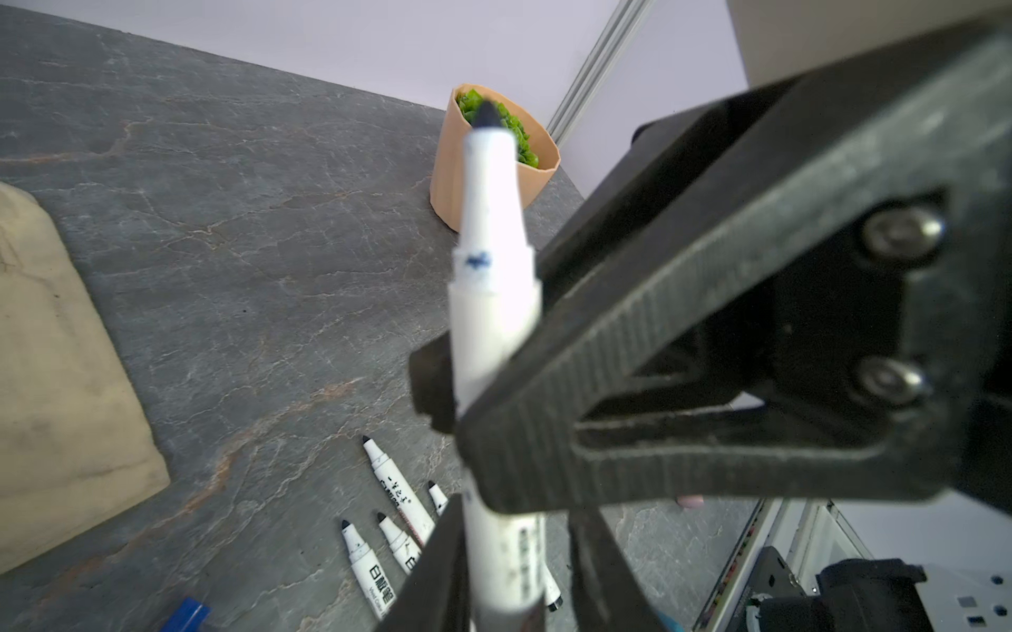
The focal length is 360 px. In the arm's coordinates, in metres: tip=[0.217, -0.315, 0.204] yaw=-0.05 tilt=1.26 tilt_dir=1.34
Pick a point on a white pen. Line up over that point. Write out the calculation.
White pen: at (367, 569)
Spot straight below the gripper: (357, 600)
Error right in the picture ≈ -0.001 m
Error up in the picture ≈ 0.013 m
Picture right, in the arm's axes = (cos(yaw), sin(yaw)) = (cos(-0.05), sin(-0.05)) = (0.999, -0.050)
Picture up, in the arm's axes = (-sin(yaw), cos(yaw)) = (0.050, 0.999)
Move = error right × picture right + error up × picture up = -0.001 × (0.999, -0.050) + 0.013 × (0.050, 0.999) = (0.000, 0.013) m
Goal = tip + move = (0.217, -0.315) + (0.000, 0.013) = (0.217, -0.302) m
Length of the move = √(0.000² + 0.013²) = 0.013 m
Lined up already (within 0.02 m)? 0.013 < 0.02, so yes
